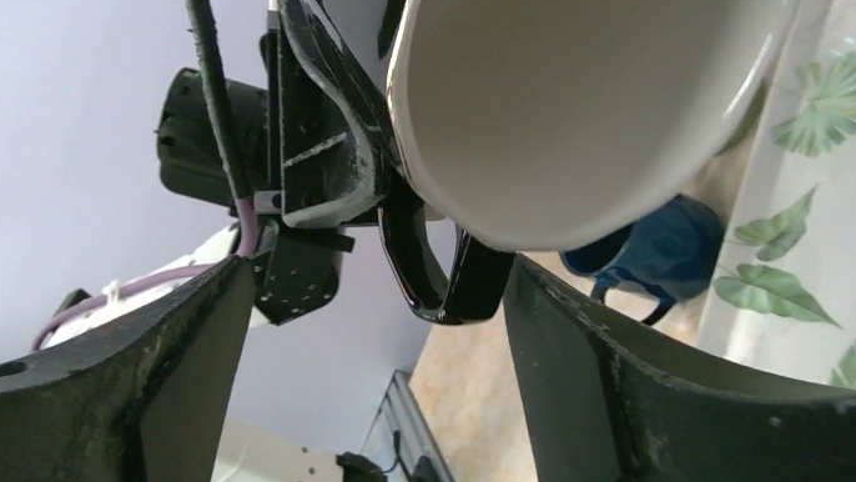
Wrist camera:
**Question:** What is the Euclidean distance from the gripper fingertips to the leaf-printed tray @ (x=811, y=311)? (in centimetres) Just the number.
**Answer:** 30.0

**Question:** Horizontal alignment with the navy mug requires moving which way, left or right?
**Answer:** right

**Question:** how far ahead along the gripper direction is the navy mug
(in centimetres) Just the number.
**Answer:** 12.1

